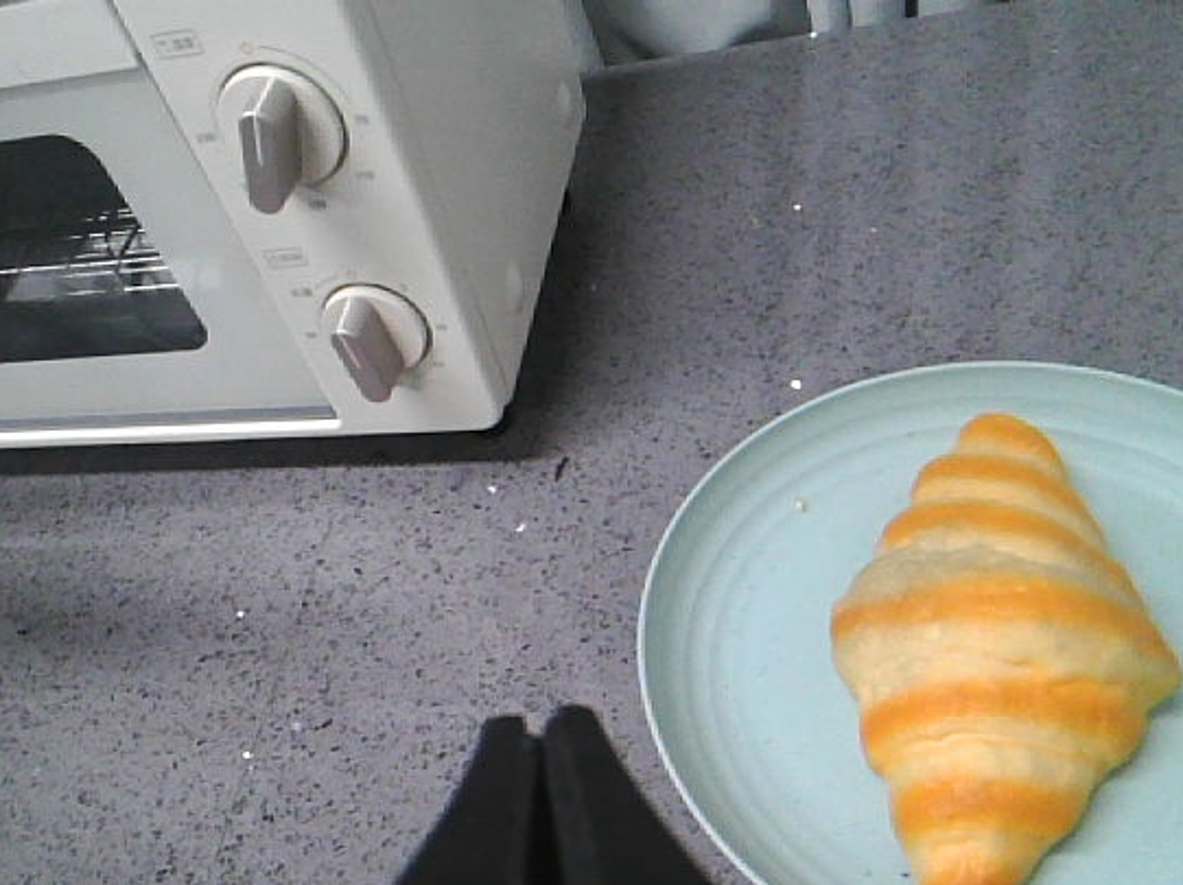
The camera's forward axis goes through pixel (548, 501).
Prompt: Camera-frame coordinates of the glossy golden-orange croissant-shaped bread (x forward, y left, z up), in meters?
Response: (0.265, -0.112, -0.038)

